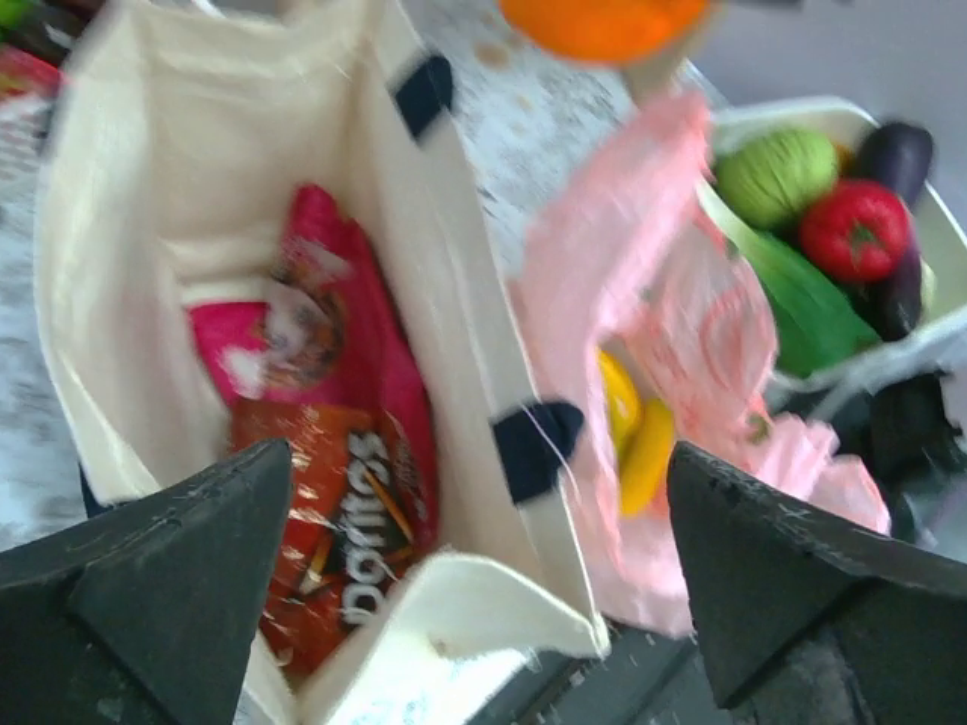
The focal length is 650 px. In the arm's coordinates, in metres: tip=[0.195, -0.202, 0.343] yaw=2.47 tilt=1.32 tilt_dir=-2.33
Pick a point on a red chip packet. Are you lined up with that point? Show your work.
Red chip packet: pixel (339, 529)
Going straight down, the gripper lands at: (341, 588)
Offset right in the image ≈ -0.004 m
Offset up in the image ≈ 0.036 m
Image right, in the arm's axes = (cos(yaw), sin(yaw)) = (cos(2.47), sin(2.47)) = (-0.783, 0.622)
Image up, in the arm's axes = (-sin(yaw), cos(yaw)) = (-0.622, -0.783)
Move = offset right · image right + offset up · image up = -0.004 · (-0.783, 0.622) + 0.036 · (-0.622, -0.783) = (-0.019, -0.031) m
Goal = tip + move = (0.195, -0.202) + (-0.019, -0.031) = (0.176, -0.233) m
Distance to move = √((-0.019)² + (-0.031)²) = 0.036 m
Lined up (within 0.02 m)? 0.036 ≥ 0.02, so no
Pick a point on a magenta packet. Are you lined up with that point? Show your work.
Magenta packet: pixel (331, 302)
Going straight down, the gripper lands at: (341, 588)
Offset right in the image ≈ -0.025 m
Offset up in the image ≈ 0.195 m
Image right, in the arm's axes = (cos(yaw), sin(yaw)) = (cos(2.47), sin(2.47)) = (-0.783, 0.622)
Image up, in the arm's axes = (-sin(yaw), cos(yaw)) = (-0.622, -0.783)
Move = offset right · image right + offset up · image up = -0.025 · (-0.783, 0.622) + 0.195 · (-0.622, -0.783) = (-0.102, -0.168) m
Goal = tip + move = (0.195, -0.202) + (-0.102, -0.168) = (0.093, -0.370) m
Distance to move = √((-0.102)² + (-0.168)²) = 0.197 m
Lined up (within 0.02 m)? 0.197 ≥ 0.02, so no
